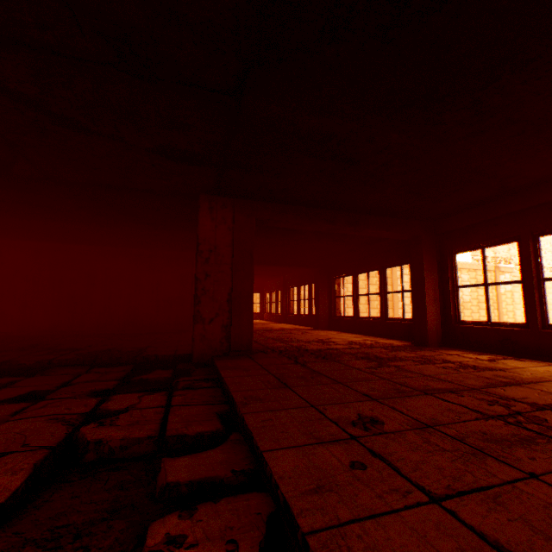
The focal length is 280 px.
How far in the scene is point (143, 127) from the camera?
2912 mm

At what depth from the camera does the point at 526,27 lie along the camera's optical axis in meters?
1.88

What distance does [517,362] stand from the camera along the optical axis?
3.95 meters

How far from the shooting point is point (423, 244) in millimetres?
5953

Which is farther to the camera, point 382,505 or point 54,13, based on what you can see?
point 54,13

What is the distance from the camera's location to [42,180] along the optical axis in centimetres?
418

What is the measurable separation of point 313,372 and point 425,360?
6.48ft

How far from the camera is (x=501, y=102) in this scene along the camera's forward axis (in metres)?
2.56

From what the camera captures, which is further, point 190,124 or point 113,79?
point 190,124

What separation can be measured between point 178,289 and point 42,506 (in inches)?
321

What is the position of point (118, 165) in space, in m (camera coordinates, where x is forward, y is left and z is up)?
(3.70, 2.11, 1.49)

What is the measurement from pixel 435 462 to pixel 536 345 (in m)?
4.43

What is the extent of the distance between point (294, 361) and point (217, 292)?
1.66 metres

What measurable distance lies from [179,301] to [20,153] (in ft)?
19.9

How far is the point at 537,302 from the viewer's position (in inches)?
171

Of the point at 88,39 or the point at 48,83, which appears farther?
the point at 48,83

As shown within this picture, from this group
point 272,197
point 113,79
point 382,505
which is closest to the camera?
point 382,505

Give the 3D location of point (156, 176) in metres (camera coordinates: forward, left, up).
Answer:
(3.98, 1.72, 1.44)

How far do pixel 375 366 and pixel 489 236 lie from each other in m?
3.51

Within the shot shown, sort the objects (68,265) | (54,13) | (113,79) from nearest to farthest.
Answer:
1. (54,13)
2. (113,79)
3. (68,265)

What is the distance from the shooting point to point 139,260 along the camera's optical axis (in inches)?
348

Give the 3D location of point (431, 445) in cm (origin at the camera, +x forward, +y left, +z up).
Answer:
(150, -85, -92)

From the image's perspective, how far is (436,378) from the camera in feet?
9.86
